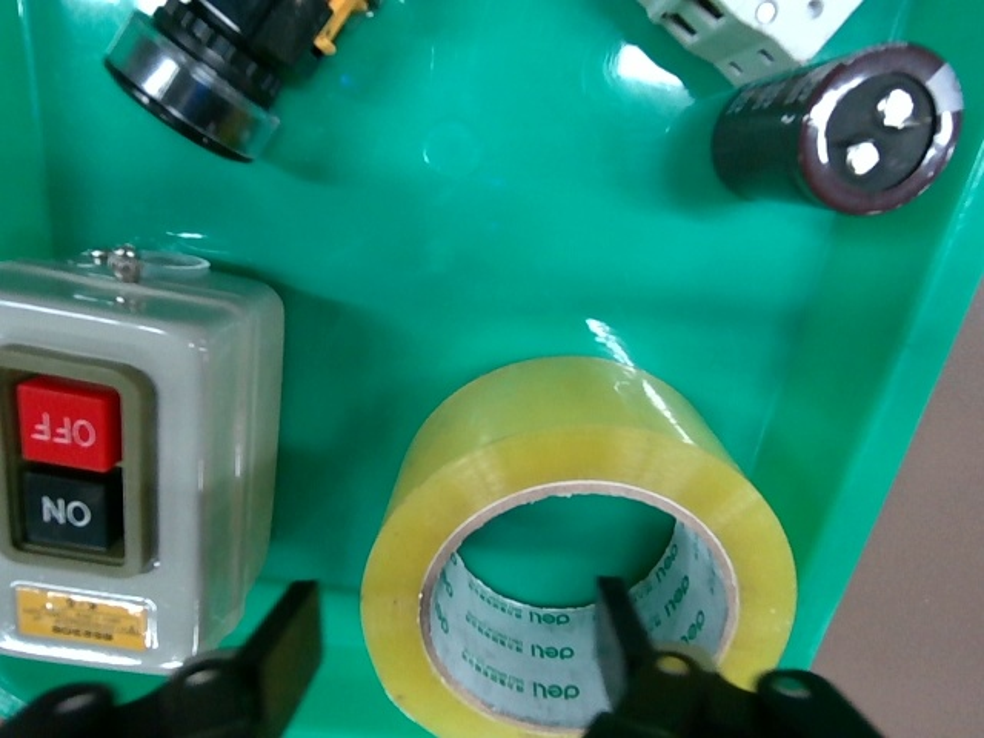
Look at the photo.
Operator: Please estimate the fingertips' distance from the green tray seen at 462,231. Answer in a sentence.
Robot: The distance separating the green tray seen at 462,231 from the fingertips is 10.2cm.
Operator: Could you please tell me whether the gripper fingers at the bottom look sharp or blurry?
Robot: They look blurry.
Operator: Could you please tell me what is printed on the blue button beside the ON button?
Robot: That button is red, and it says OFF.
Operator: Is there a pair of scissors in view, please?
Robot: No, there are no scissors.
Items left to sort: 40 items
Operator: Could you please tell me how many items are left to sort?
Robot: 40 items
